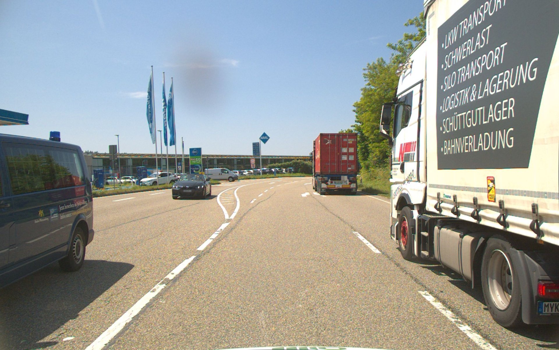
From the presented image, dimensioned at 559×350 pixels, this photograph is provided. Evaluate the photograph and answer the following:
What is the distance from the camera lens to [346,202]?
80.8 feet

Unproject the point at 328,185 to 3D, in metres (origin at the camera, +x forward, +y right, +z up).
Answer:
(30.24, 2.85, -0.80)

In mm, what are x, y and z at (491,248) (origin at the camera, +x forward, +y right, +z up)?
(5100, 2254, -793)

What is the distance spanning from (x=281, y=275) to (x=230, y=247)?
9.10 ft

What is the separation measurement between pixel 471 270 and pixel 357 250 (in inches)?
158

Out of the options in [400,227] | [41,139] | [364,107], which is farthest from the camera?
[364,107]

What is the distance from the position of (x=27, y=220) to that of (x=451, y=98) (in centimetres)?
548

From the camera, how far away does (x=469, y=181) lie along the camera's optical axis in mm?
5484

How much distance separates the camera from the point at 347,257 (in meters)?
8.62

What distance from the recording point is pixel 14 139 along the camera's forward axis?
590 cm

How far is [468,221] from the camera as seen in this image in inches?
218

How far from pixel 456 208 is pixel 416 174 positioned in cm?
205

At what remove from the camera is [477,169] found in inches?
209

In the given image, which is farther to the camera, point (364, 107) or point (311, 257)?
point (364, 107)

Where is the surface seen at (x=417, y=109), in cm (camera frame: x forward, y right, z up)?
(865, 245, 110)

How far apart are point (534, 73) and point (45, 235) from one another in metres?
5.83

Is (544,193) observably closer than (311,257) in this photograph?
Yes

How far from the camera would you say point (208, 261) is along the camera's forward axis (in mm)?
8157

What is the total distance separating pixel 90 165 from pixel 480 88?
6.43m

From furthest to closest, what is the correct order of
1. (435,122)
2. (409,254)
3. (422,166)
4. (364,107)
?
(364,107), (409,254), (422,166), (435,122)

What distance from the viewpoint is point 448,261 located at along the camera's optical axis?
21.6 ft

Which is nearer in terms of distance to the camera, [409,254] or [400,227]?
[409,254]

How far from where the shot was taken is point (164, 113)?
141ft
